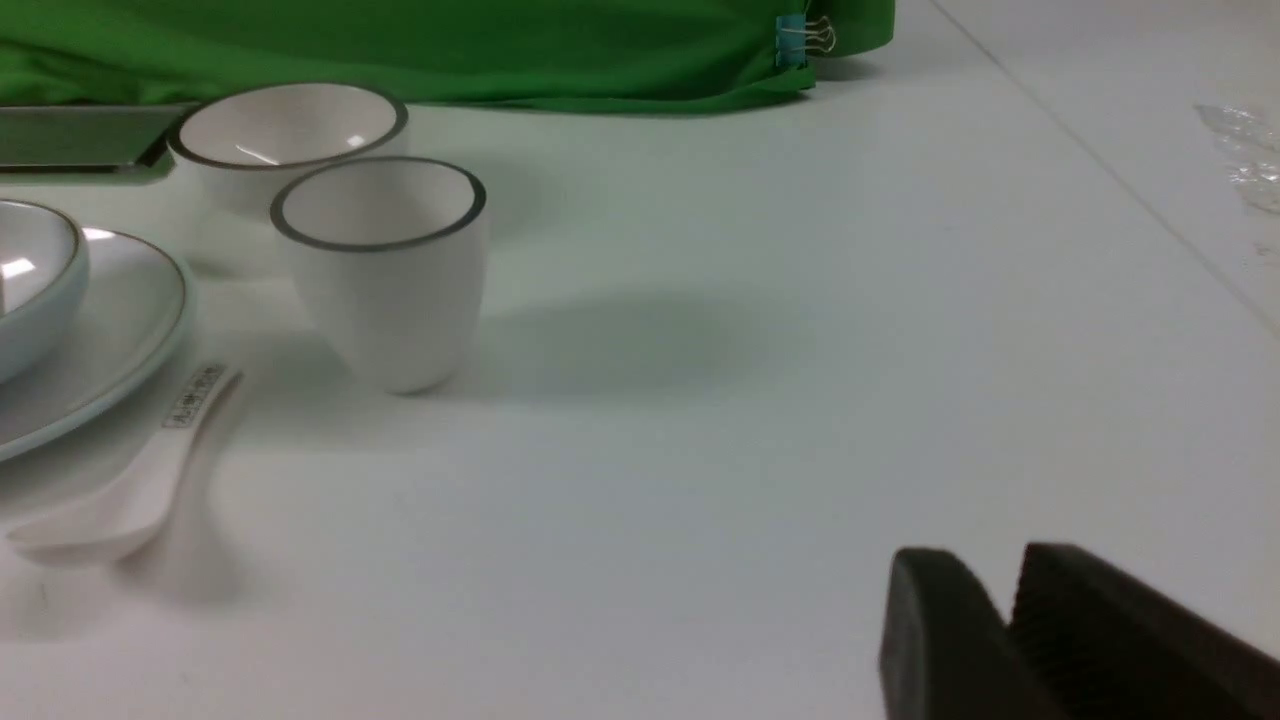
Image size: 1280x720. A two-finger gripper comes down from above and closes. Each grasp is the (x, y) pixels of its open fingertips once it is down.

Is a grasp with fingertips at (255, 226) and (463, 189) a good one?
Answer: No

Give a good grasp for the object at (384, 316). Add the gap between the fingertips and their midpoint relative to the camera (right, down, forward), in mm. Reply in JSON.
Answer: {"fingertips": [[271, 283], [505, 252]], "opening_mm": 90, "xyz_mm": [-105, -43, 360]}

